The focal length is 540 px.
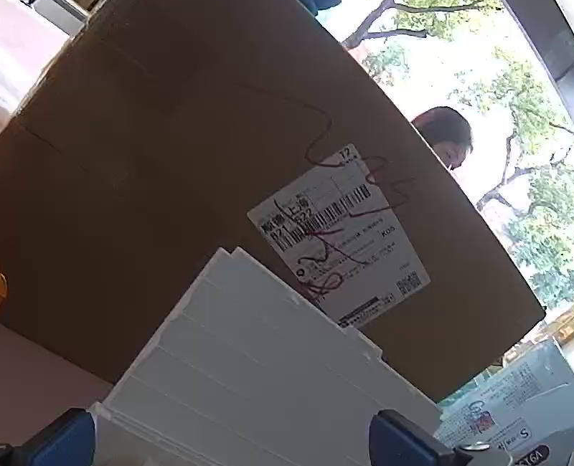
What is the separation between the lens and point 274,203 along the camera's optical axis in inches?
12.61

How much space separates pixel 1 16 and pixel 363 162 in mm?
676

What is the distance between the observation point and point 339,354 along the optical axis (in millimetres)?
288

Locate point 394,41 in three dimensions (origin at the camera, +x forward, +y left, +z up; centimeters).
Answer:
(376.2, -81.4, 142.4)

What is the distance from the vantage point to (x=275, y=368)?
27.2 centimetres

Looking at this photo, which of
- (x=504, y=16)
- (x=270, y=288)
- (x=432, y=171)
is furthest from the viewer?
(x=504, y=16)

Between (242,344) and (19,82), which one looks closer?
(242,344)

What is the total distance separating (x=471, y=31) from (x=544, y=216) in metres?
1.50

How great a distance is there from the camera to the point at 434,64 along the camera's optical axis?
3838 millimetres

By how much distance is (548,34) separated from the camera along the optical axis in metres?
3.65

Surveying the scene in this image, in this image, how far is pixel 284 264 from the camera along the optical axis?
1.130ft

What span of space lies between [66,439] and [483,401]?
2.160 ft

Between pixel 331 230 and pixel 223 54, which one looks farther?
pixel 331 230

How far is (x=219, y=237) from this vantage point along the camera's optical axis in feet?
1.07

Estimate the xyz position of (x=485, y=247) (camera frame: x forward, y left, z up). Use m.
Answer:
(0.375, -0.145, -0.008)

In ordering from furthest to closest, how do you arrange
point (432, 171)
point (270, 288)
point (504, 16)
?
1. point (504, 16)
2. point (432, 171)
3. point (270, 288)

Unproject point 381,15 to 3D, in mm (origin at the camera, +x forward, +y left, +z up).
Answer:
(3658, -707, 1587)

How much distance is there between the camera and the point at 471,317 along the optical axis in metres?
0.41

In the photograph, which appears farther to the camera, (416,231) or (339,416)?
(416,231)

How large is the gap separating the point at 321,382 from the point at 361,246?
0.10m

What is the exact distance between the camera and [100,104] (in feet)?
0.87

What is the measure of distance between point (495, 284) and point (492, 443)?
1.065 ft

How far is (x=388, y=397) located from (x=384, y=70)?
3.87m
